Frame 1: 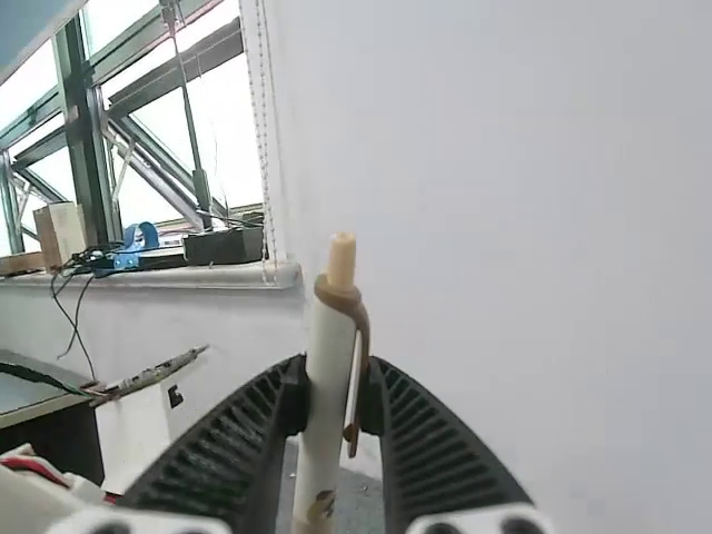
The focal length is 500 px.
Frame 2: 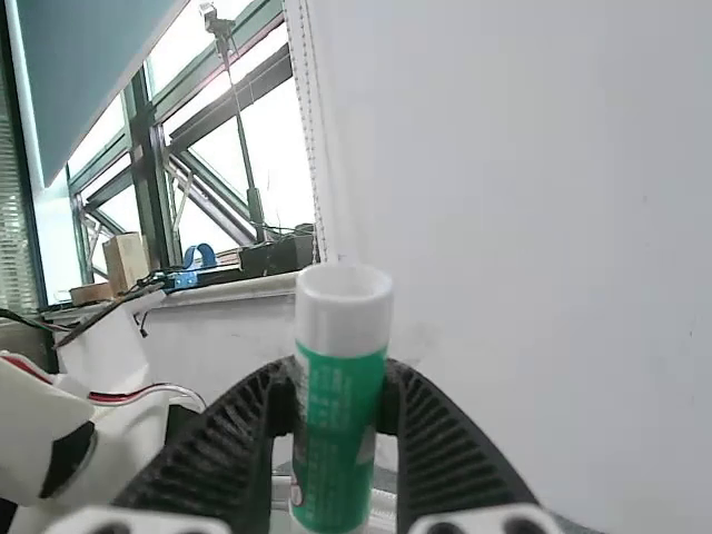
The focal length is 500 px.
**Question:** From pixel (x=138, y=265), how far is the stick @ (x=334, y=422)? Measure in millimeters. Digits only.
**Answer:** 1529

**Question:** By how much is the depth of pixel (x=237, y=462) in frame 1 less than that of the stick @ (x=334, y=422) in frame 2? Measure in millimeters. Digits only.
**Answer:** 28

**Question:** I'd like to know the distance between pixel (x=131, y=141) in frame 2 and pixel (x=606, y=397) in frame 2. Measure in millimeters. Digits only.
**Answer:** 1605

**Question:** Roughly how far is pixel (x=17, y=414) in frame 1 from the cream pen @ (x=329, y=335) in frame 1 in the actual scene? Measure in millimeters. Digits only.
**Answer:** 1041

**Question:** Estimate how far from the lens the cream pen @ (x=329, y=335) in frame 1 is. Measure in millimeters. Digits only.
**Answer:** 118

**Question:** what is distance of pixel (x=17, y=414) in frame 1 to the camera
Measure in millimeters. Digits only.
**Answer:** 912

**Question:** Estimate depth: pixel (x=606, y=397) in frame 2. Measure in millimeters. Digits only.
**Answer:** 428

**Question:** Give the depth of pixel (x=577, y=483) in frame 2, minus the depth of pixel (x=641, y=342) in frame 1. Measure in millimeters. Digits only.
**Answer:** 62

